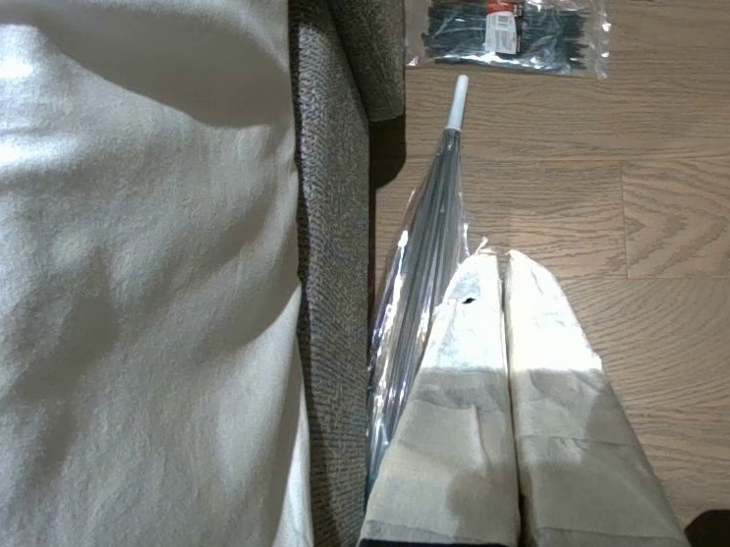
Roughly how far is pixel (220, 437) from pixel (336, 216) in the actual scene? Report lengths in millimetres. 215 mm
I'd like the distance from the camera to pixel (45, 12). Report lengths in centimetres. 16.4 cm
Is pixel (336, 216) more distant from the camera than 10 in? yes
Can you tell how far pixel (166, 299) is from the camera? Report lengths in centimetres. 21.0 cm
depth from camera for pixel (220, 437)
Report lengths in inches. 9.3 in
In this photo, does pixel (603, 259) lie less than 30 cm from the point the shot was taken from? no
